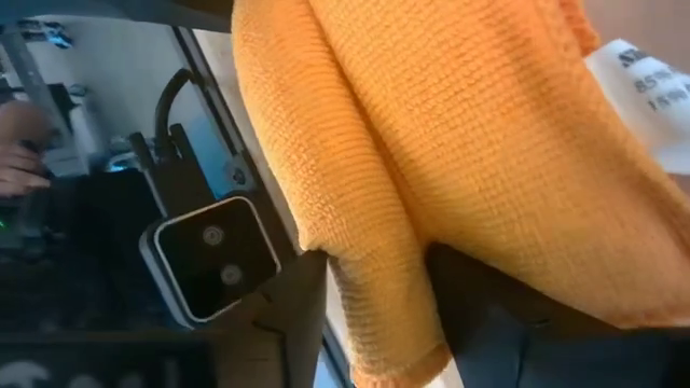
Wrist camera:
1. left or right of the gripper, the white care label at <658, 87>?
[A] left
[B] right
B
2. left or right for the cloth at <444, 136>
[A] left
[B] right
B
3. Am I supposed to move up or down in my camera frame to point at the cloth at <444, 136>?
[A] down
[B] up
B
